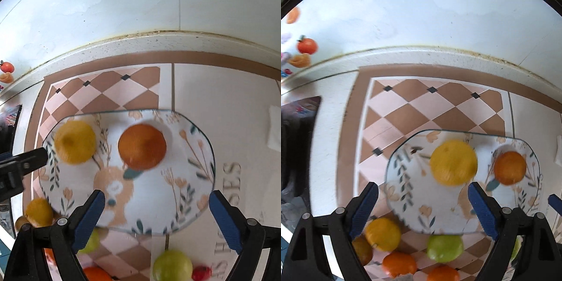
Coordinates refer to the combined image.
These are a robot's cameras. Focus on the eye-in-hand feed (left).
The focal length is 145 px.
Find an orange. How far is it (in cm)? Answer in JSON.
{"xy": [142, 146], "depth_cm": 14.5}
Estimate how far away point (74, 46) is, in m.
0.20
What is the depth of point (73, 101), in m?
0.24
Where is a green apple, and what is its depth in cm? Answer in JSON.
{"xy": [172, 267], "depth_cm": 13.4}
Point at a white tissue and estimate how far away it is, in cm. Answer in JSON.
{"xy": [279, 131], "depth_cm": 16.8}
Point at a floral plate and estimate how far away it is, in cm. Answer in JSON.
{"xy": [187, 171], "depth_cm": 18.3}
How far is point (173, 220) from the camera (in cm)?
16.6
